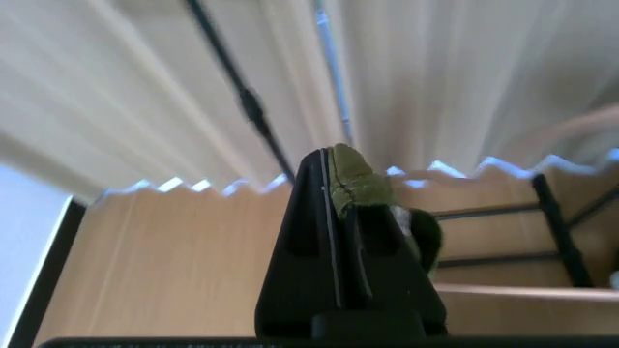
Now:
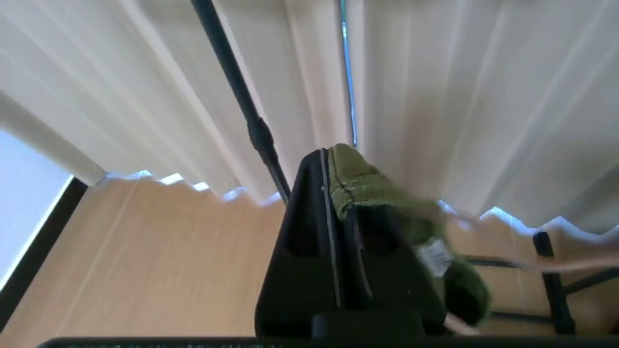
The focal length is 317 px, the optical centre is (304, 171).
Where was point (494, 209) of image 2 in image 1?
[488, 158]
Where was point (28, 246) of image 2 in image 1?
[39, 272]
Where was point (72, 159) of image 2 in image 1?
[68, 181]
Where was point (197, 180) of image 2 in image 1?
[197, 179]
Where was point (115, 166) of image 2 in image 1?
[112, 181]
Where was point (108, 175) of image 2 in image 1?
[106, 191]
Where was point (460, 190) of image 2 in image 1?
[454, 145]
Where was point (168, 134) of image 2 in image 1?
[159, 137]
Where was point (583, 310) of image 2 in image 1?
[589, 241]
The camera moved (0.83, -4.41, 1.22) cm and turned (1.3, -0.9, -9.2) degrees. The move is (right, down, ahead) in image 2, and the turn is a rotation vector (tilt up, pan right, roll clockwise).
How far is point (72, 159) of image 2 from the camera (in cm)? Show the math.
Match in image 1: (68, 181)
Lens distortion: small
Without the rotation = (68, 181) rotated by (-1.3, 0.9, 9.2) degrees = (77, 151)
Disparity in y = 151 − 159 = -8 px, too small to triangulate
Depth ≈ 137.0 cm
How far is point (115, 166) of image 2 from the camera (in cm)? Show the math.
Match in image 1: (112, 181)
Lens distortion: small
Without the rotation = (112, 181) rotated by (-1.3, 0.9, 9.2) degrees = (119, 158)
Disparity in y = 158 − 166 = -8 px, too small to triangulate
Depth ≈ 144.9 cm
